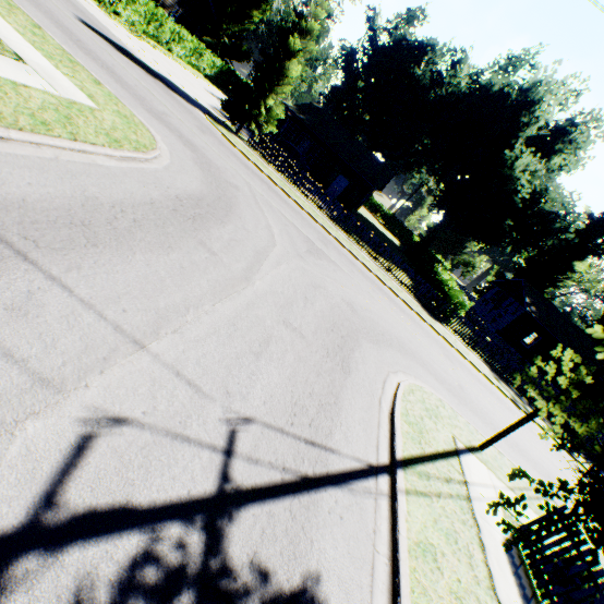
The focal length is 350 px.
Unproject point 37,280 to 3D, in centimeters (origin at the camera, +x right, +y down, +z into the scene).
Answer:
(-318, -26, 403)

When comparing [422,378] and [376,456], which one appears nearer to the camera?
[376,456]

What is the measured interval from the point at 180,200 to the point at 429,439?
838 centimetres

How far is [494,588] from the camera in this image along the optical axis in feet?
19.0

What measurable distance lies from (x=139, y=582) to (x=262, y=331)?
4.43 m

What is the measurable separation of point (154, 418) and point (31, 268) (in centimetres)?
239

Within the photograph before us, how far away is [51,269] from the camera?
169 inches

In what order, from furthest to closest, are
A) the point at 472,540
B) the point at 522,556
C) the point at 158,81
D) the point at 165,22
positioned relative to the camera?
the point at 165,22 → the point at 158,81 → the point at 522,556 → the point at 472,540

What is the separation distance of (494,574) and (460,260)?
72168 millimetres

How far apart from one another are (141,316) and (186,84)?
26.4 meters

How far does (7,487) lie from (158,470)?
123cm

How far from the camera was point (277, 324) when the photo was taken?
7458 mm

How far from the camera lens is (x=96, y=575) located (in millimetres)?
2548

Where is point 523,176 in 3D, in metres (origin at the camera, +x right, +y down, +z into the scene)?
(18.51, -10.56, 30.17)

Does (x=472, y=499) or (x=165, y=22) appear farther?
(x=165, y=22)

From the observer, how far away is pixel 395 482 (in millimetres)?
6087

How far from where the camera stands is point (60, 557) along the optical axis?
97.4 inches

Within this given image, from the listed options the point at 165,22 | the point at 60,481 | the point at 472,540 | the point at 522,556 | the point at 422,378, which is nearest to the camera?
the point at 60,481

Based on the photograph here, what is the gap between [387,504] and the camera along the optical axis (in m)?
5.64

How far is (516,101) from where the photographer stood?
3268 centimetres

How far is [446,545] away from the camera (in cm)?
572

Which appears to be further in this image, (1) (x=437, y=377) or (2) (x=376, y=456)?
(1) (x=437, y=377)

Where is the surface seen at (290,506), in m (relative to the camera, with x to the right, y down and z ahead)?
(-0.15, 2.49, 4.26)
